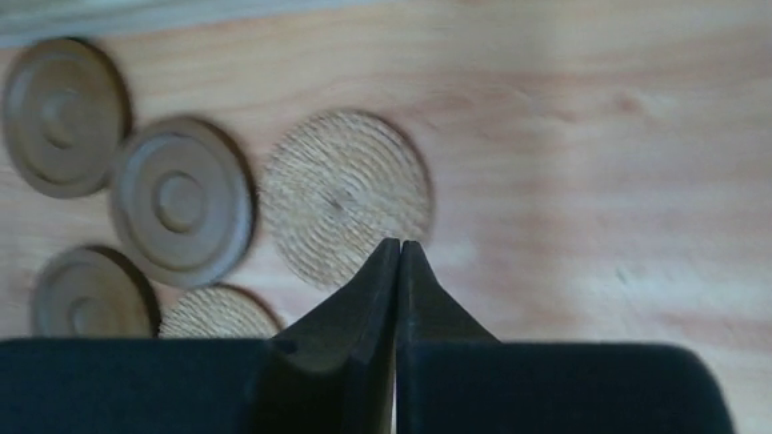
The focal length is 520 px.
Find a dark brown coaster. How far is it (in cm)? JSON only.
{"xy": [67, 115], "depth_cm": 35.3}
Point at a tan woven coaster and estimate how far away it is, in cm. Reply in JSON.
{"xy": [344, 185], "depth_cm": 30.0}
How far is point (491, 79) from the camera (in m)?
0.276
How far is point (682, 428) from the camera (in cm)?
3.0
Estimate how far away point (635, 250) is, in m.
0.263
